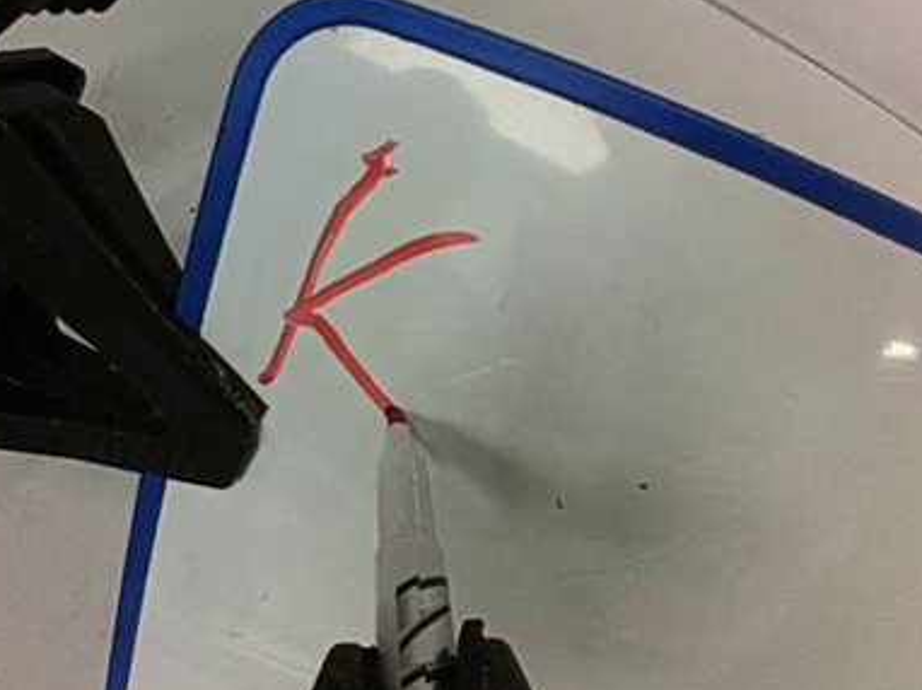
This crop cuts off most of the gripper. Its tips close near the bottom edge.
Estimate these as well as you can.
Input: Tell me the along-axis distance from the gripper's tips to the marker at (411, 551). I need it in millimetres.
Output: 17 mm
